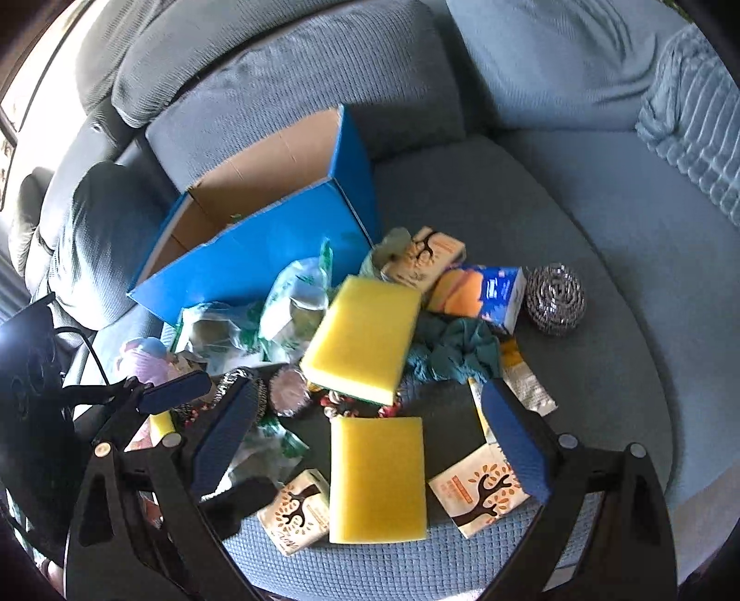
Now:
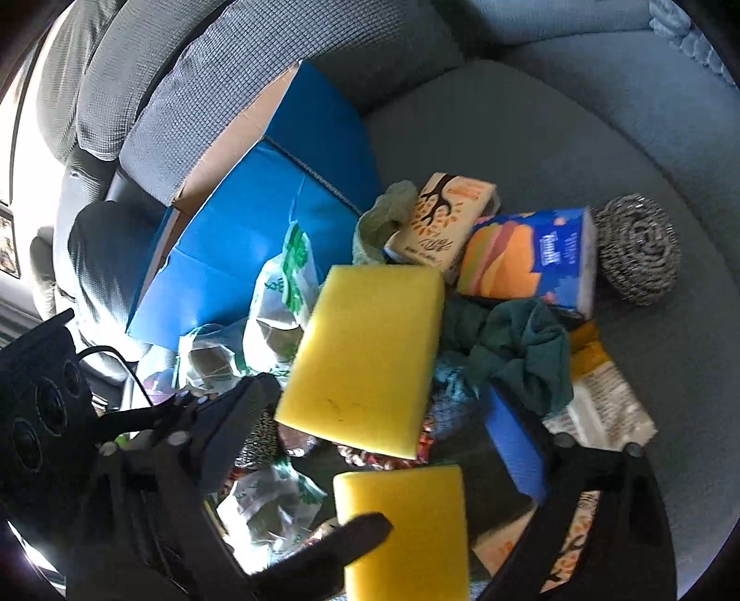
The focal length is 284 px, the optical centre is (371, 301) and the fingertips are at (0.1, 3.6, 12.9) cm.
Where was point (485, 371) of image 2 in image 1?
[444, 360]
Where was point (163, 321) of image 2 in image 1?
[173, 293]
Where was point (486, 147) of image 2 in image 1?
[465, 214]
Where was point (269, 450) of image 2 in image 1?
[260, 411]
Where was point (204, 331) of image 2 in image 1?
[214, 307]
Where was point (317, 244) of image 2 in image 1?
[337, 258]
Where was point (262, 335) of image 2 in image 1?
[288, 311]
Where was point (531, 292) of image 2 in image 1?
[476, 313]
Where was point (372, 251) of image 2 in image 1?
[375, 272]
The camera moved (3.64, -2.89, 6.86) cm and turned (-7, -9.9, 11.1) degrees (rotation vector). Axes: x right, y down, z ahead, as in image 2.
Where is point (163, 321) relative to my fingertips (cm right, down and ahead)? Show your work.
Same point in image 1: (173, 293)
Lens distortion: too large to triangulate
Estimated depth ≈ 23.1 cm
Right of the camera ≈ -21.0 cm
Down from the camera ≈ 2.1 cm
Offset = (right, down, depth) - fingertips = (-21.0, 2.1, 23.1) - (0.1, 3.6, 12.9) = (-21.1, -1.5, 10.2) cm
Between the fingers? no
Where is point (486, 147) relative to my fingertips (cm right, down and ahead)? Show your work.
Same point in image 1: (465, 214)
Lens distortion: too large to triangulate
Estimated depth ≈ 20.7 cm
Right of the camera ≈ 10.1 cm
Down from the camera ≈ -13.4 cm
Offset = (right, down, depth) - fingertips = (10.1, -13.4, 20.7) - (0.1, 3.6, 12.9) = (10.0, -17.0, 7.8) cm
Between the fingers? no
